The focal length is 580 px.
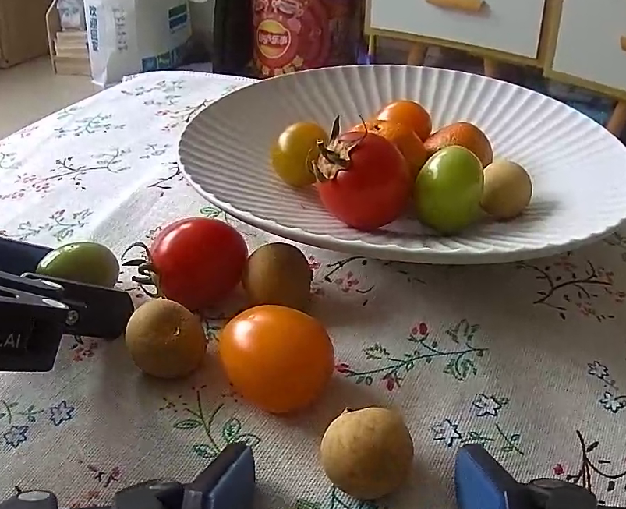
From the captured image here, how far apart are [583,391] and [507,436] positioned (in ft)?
0.121

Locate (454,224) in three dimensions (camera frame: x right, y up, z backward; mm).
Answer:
(55, 12, -223)

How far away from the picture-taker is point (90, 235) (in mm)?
268

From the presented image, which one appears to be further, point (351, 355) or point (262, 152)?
point (262, 152)

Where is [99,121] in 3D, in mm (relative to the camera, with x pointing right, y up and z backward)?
(-156, 100, -399)

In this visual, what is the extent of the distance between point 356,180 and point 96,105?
30.3 cm

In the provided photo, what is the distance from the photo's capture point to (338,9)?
1322mm

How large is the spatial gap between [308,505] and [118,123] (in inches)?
12.77

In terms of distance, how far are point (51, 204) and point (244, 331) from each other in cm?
18.1

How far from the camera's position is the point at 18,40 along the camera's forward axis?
74.74 inches

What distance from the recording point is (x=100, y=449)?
16.5 cm

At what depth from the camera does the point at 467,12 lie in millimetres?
1062

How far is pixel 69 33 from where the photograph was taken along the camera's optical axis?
1631 millimetres

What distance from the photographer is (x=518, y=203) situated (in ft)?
0.767

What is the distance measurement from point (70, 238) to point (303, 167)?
119 mm

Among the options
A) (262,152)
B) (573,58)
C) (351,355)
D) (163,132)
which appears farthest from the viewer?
(573,58)

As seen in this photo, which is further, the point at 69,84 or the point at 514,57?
the point at 69,84

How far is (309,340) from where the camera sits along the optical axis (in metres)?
0.172

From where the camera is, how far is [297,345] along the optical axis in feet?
0.557

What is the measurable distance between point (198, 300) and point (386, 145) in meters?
0.092

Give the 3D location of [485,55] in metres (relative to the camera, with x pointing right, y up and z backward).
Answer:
(0.338, 0.409, -1.092)

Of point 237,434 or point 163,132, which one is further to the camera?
point 163,132

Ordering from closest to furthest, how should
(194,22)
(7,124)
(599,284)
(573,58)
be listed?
(599,284) < (573,58) < (7,124) < (194,22)
